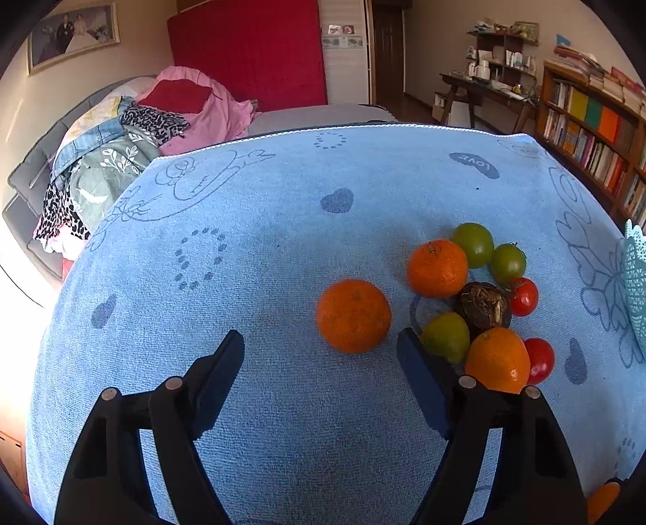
Which is further into the scene, the dark brown fruit located at (483,305) or the blue towel located at (242,283)?
=> The blue towel.
Depth-wise, the point at (229,96) or the point at (311,62): which comes first?
=> The point at (229,96).
Do you think the point at (514,189) or the point at (313,144) is closer to the camera?
=> The point at (514,189).
What distance separates the point at (405,307) from the camera?
=> 14.9 centimetres.
Checking: how far is the point at (336,63) from my camera right now?
=> 230.0 centimetres.
Please tell me the depth of the point at (354,62) as seen from the camera.
=> 231.0 centimetres.
Kindly provide the distance between the blue towel located at (242,283) and the dark brown fruit located at (483,305).
=> 15.5 centimetres.
How much distance lies between the point at (229,96) and the point at (354,62), point to point?
=> 182.4 centimetres.
